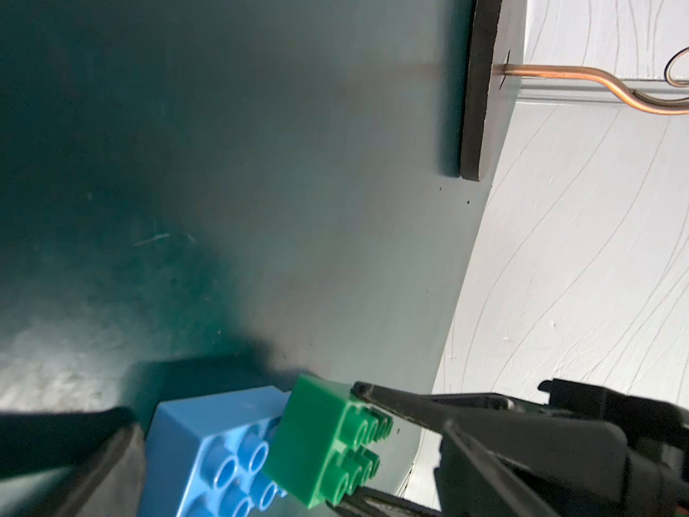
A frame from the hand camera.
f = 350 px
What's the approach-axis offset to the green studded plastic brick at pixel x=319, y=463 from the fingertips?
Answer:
roughly 0.9 cm
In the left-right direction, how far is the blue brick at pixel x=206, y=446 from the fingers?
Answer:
left: 2.3 cm
